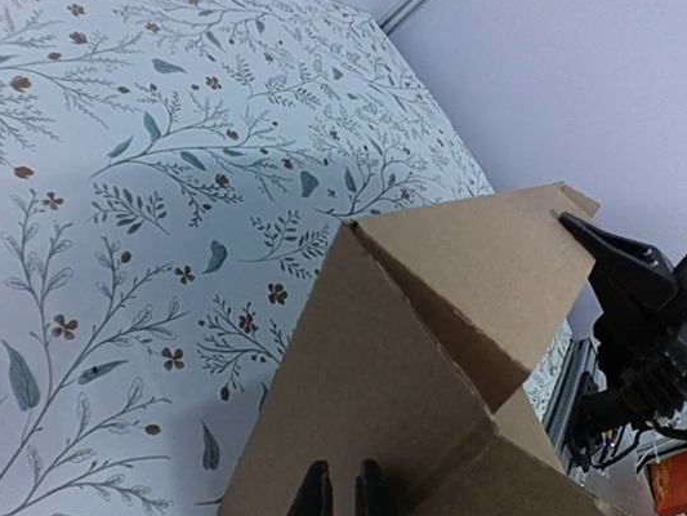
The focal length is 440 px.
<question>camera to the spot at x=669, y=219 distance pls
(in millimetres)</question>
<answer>599 mm</answer>
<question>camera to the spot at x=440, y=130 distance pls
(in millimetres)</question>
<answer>678 mm</answer>
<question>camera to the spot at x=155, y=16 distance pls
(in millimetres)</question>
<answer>344 mm</answer>
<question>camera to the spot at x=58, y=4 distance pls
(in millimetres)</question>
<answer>270 mm</answer>
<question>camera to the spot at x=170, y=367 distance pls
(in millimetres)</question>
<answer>223 mm</answer>
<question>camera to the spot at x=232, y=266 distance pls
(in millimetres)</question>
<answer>285 mm</answer>
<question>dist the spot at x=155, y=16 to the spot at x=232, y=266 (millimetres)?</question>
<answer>260 mm</answer>
